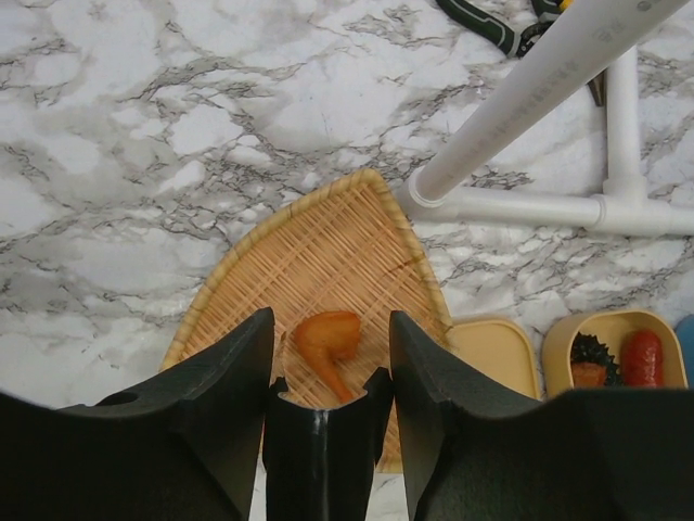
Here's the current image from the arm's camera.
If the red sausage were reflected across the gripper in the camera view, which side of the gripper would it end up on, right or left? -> Left.
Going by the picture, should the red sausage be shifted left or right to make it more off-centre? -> Right.
